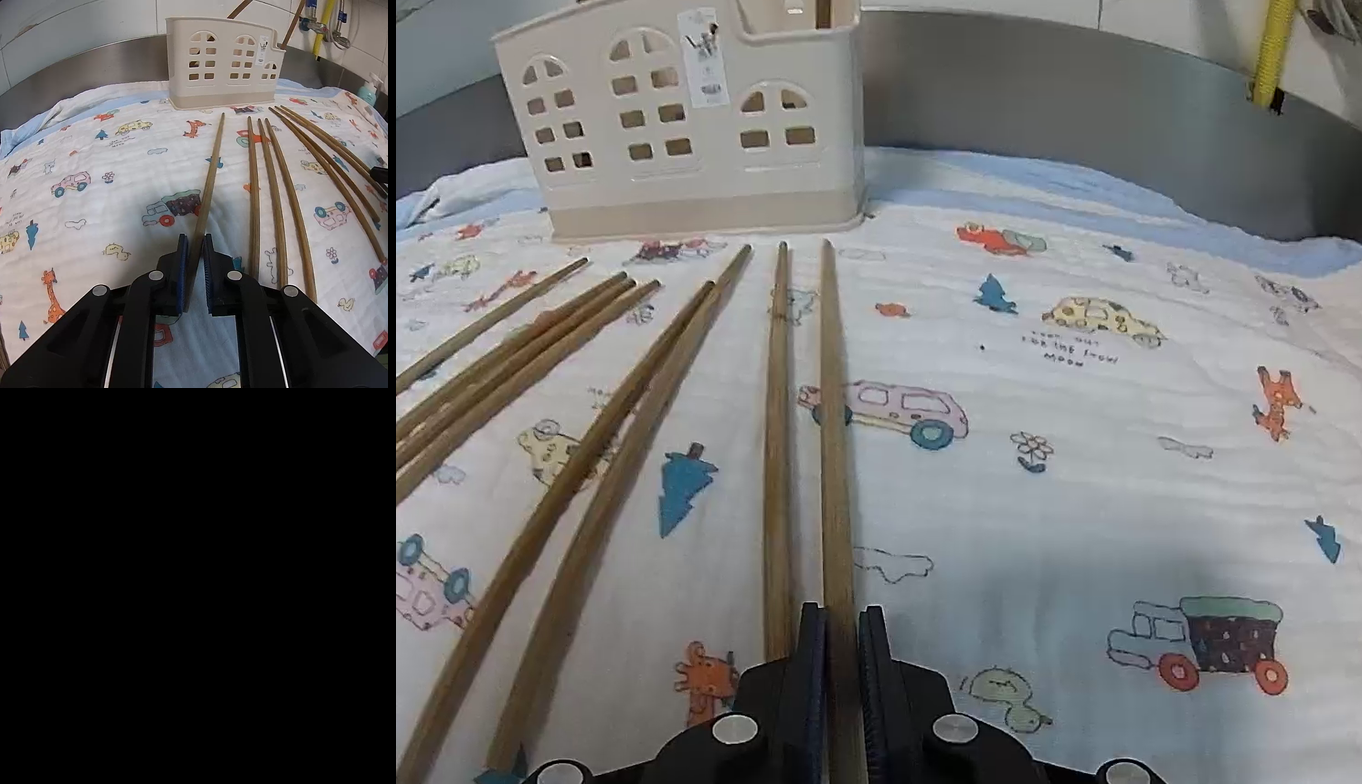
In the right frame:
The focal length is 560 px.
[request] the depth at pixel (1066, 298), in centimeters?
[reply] Close to 23.9 cm.
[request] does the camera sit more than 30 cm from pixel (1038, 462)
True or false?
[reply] False.
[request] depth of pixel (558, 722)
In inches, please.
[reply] Looks like 4.0 in.
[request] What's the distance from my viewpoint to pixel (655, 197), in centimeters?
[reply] Estimated at 27.5 cm.
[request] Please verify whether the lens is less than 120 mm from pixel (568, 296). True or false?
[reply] False.
